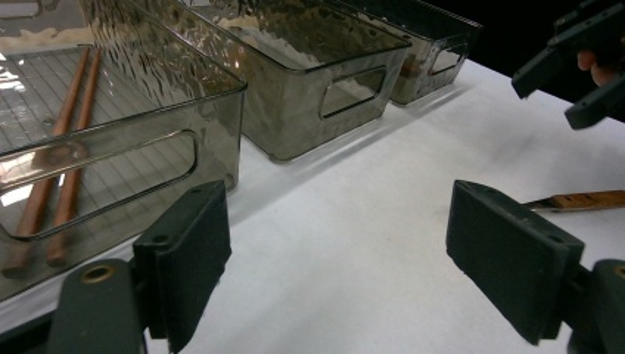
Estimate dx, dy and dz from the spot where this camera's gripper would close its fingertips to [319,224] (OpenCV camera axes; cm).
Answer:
(-0.5, 2.4, 9.6)

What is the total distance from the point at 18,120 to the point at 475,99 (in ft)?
1.535

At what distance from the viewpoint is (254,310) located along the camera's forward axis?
16.0cm

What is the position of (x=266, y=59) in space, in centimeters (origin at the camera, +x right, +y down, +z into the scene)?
(-3.0, -7.5, 20.5)

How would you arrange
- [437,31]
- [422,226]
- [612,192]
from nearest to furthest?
[422,226]
[612,192]
[437,31]

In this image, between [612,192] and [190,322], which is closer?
[190,322]

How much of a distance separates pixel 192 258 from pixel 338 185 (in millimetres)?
176

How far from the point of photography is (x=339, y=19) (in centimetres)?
33.0

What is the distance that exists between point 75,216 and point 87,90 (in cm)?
13.8

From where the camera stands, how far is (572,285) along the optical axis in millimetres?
63

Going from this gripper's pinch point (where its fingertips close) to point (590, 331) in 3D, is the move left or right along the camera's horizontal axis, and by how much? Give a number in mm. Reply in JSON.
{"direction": "right", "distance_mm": 42}

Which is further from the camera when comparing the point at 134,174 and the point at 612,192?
the point at 612,192

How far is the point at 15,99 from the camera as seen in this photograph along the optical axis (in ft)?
0.797

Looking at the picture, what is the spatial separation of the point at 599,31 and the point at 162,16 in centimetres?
36.0

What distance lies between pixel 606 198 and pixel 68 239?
0.391 metres

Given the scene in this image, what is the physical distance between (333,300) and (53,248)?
0.443ft

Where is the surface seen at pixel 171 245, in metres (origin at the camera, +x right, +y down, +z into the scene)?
(-0.029, 0.014, 0.066)

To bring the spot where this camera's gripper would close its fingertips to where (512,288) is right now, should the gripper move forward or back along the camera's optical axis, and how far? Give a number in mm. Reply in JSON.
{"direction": "back", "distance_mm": 39}

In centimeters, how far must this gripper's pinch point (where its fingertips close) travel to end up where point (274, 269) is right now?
8.5

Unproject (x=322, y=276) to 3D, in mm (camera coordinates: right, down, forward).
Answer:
(5, 56, 181)

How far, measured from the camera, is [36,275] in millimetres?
143

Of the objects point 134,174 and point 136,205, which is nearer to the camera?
point 136,205

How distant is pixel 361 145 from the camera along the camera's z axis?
0.288 m

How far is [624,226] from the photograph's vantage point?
0.893 feet

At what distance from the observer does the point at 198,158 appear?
17.6cm

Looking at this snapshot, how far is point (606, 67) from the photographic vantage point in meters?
0.271

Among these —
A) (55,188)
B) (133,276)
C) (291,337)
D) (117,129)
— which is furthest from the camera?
(55,188)
